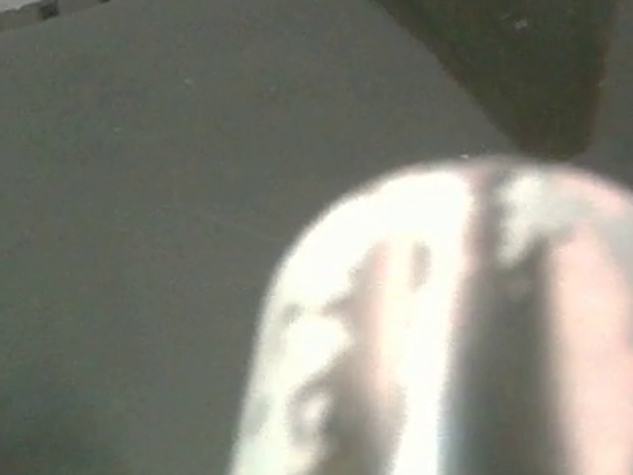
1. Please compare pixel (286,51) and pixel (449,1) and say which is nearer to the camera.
pixel (449,1)
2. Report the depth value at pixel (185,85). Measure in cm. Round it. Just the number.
38
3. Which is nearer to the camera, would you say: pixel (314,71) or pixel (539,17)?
pixel (539,17)
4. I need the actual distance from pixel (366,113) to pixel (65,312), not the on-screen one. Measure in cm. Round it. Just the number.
14
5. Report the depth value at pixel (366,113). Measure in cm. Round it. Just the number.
36
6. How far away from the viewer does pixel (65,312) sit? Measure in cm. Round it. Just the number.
33
